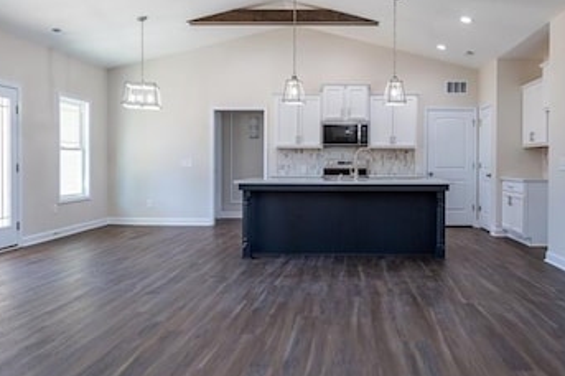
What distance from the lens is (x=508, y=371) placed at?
2346mm

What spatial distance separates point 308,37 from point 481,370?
6.57 meters

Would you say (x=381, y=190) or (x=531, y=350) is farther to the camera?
(x=381, y=190)

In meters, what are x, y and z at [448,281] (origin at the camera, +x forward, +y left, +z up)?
(4.16, -1.63, -0.90)

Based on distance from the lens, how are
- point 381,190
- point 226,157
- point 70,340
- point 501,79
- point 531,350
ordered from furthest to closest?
point 226,157, point 501,79, point 381,190, point 70,340, point 531,350

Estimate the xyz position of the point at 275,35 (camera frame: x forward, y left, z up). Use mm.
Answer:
(7858, 76, 2746)

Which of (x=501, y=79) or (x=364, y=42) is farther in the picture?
(x=364, y=42)

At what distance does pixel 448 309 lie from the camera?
133 inches

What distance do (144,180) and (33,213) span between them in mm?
1960

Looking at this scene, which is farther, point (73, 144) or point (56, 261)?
point (73, 144)

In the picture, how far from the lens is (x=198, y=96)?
8.09m

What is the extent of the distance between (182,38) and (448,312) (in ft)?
20.2

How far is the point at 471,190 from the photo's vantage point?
24.1 ft

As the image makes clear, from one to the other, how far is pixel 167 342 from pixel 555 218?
13.5 ft

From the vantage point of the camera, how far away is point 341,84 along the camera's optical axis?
754cm

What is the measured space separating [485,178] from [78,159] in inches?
267

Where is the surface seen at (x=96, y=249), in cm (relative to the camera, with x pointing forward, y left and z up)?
(619, 235, -77)

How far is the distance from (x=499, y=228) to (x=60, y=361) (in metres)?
5.99

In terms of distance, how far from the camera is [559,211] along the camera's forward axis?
4.46 m

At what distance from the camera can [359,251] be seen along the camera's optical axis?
211 inches

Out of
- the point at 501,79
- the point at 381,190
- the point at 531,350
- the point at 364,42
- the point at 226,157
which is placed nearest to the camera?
the point at 531,350

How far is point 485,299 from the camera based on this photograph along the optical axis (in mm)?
3570

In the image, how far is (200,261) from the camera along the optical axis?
5346mm
